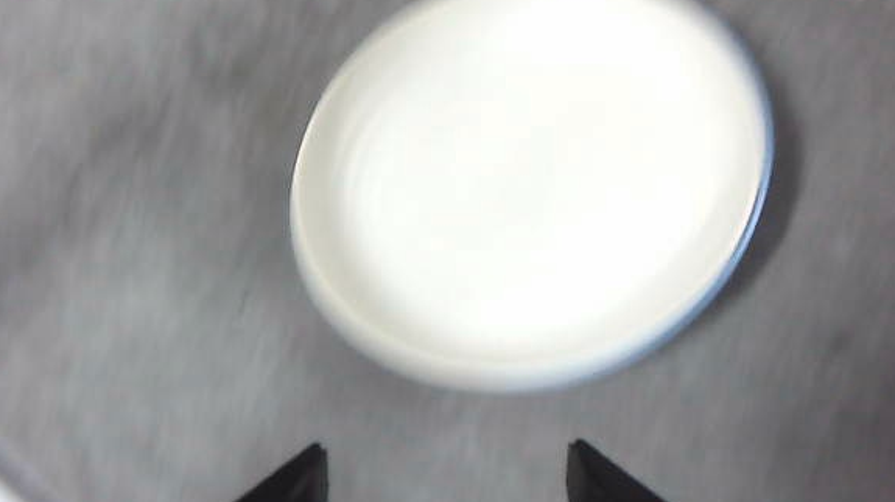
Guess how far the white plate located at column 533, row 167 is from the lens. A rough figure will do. 13 inches
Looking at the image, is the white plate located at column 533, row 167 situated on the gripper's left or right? right
